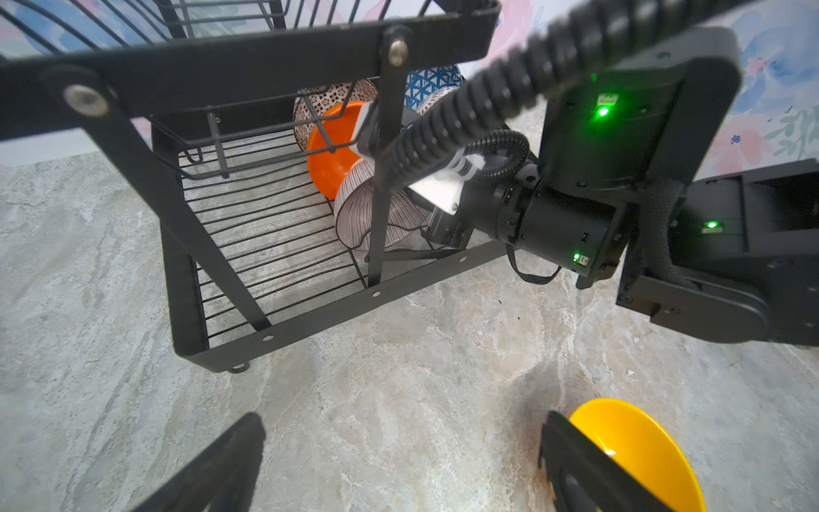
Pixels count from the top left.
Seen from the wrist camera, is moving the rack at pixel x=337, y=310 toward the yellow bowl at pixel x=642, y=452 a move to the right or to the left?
right
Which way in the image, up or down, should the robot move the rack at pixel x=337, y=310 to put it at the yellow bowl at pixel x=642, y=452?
down
